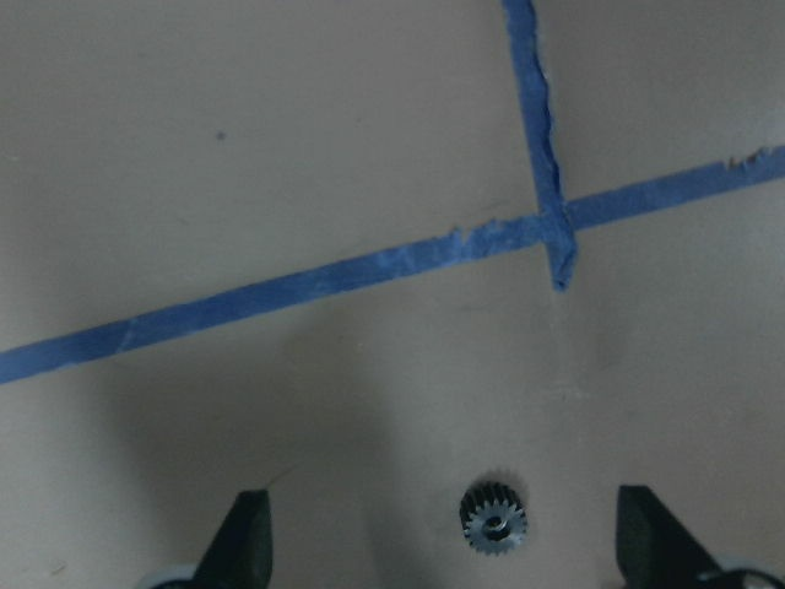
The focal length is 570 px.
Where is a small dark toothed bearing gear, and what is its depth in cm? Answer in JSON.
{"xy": [494, 524], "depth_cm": 19.5}
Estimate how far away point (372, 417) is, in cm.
19.0
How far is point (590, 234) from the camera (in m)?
0.180
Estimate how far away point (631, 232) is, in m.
0.181
